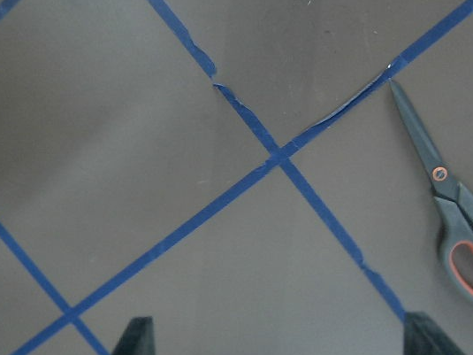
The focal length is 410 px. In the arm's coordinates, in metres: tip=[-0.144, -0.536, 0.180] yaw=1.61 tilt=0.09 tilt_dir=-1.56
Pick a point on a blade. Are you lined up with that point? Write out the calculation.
Blade: at (431, 159)
Spot straight below the gripper: (281, 220)
Gap right in the picture ≈ 0.117 m
Gap up in the picture ≈ 0.048 m
Picture right, in the arm's axes = (cos(yaw), sin(yaw)) = (cos(1.61), sin(1.61)) = (-0.039, 0.999)
Picture up, in the arm's axes = (-sin(yaw), cos(yaw)) = (-0.999, -0.039)
Move = gap right * picture right + gap up * picture up = 0.117 * (-0.039, 0.999) + 0.048 * (-0.999, -0.039) = (-0.053, 0.115) m
Target = tip + move = (-0.144, -0.536) + (-0.053, 0.115) = (-0.197, -0.421) m
Distance to move = sqrt((-0.053)^2 + 0.115^2) = 0.127 m
Lined up (within 0.02 m)? 0.127 >= 0.02, so no
